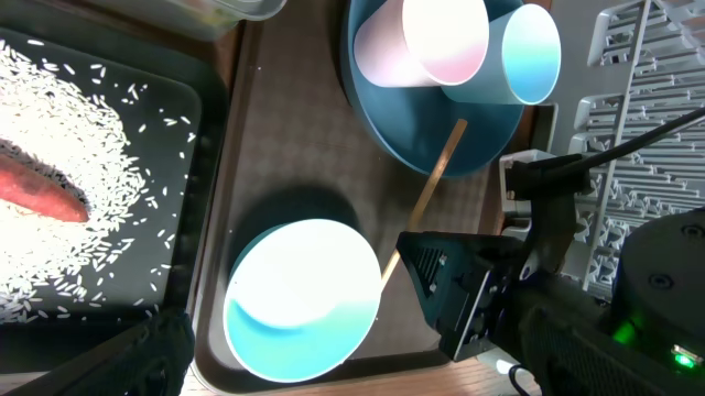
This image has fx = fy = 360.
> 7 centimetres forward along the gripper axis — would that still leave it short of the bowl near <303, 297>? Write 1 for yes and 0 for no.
1
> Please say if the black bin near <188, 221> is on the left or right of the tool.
Hmm, left.
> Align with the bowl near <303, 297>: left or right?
Going by the photo, left.
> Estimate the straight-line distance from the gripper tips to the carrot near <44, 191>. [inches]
7.9 inches, roughly.
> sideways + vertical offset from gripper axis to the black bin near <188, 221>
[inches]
Shift 4.5 inches to the left and 2.0 inches down.
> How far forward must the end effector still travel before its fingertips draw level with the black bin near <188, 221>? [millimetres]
Roughly 142 millimetres ahead of the tips.
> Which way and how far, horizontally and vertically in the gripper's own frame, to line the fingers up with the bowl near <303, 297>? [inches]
Aligning the claw with the bowl near <303, 297> in the tool frame takes 1.7 inches to the left and 5.2 inches down.
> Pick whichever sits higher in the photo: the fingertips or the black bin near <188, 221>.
The black bin near <188, 221> is higher in the photo.
